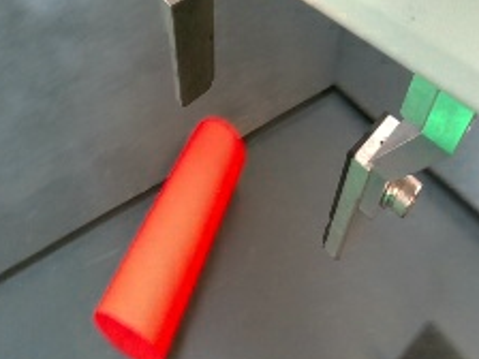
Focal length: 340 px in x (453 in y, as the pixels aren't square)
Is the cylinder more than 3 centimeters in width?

Yes.

